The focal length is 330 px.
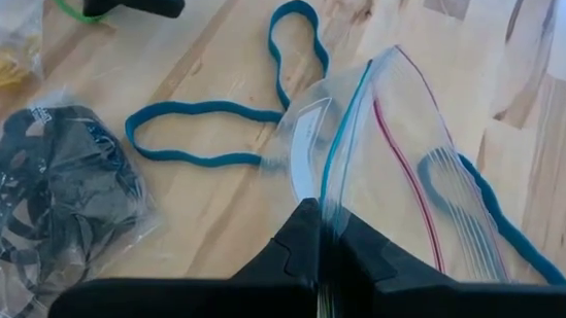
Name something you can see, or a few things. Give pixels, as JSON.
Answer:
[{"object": "teal band", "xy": [500, 218]}, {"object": "zip strip", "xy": [328, 198]}, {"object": "clear zip bag", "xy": [397, 141]}]

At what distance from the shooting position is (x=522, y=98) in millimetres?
310

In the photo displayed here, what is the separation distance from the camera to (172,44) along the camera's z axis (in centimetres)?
31.5

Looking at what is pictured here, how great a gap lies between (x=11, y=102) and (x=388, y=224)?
336 mm

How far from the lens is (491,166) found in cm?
28.3

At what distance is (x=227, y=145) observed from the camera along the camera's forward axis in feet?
0.913

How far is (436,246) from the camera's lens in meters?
0.256

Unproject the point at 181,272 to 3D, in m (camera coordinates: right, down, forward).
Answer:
(-0.073, 0.082, 0.240)

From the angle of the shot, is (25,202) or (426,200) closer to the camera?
(25,202)

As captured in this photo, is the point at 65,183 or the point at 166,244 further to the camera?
the point at 166,244

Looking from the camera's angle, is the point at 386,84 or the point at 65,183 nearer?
the point at 65,183

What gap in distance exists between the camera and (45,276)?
0.210m

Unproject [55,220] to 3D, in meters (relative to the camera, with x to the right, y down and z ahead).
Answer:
(-0.143, 0.039, 0.206)

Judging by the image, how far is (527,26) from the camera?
34.5cm

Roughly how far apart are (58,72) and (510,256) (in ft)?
1.349

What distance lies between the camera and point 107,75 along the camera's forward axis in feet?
0.981

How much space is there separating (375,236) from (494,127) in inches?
11.08

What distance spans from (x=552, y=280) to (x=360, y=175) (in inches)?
6.20
